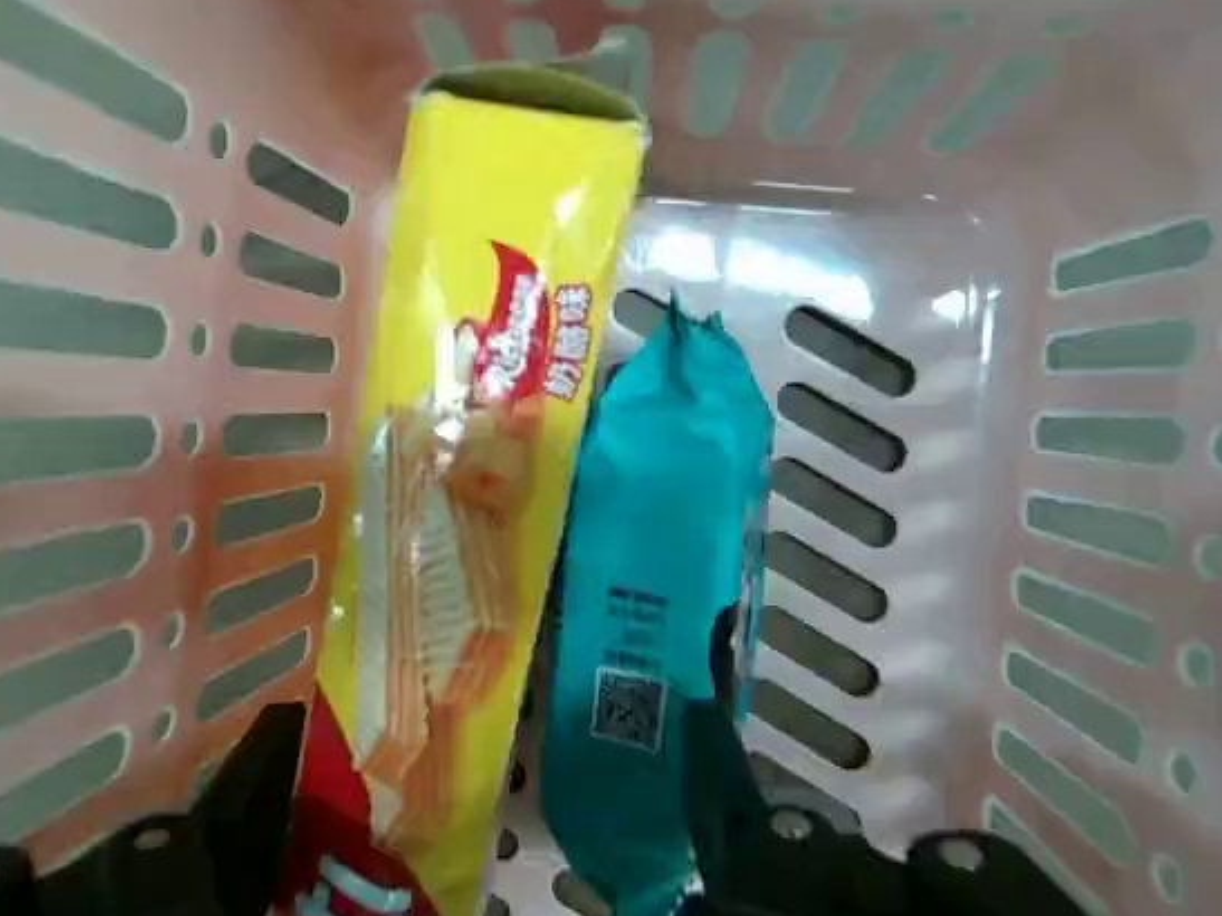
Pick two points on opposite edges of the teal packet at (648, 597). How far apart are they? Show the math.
Physical size ≈ 11.3 cm
Opposite edges: (592, 886), (704, 318)
Apparent size = sqrt((704 - 592)^2 + (886 - 318)^2) = 579 px
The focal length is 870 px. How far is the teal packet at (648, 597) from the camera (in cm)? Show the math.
Depth = focal length * physical size / apparent size = 870 * 11.3 / 579 = 17.0 cm
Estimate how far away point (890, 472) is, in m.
0.205
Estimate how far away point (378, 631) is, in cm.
11.8
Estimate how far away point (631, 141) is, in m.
0.118
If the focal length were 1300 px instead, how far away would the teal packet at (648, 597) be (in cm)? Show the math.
Depth = focal length * physical size / apparent size = 1300 * 11.3 / 579 = 25.4 cm
